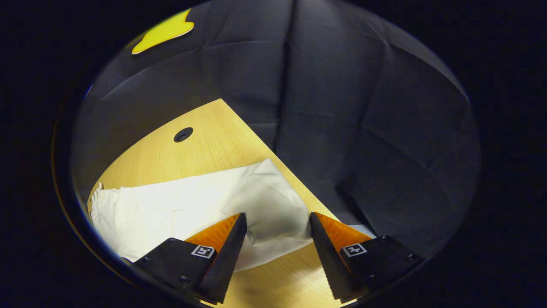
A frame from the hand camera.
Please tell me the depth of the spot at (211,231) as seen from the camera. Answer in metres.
0.089
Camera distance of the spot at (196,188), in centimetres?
16.6
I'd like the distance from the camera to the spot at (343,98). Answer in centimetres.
32.4
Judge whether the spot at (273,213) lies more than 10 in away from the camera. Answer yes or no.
No.
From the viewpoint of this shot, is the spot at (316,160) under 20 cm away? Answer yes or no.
No.
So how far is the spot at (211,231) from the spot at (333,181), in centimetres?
62.8
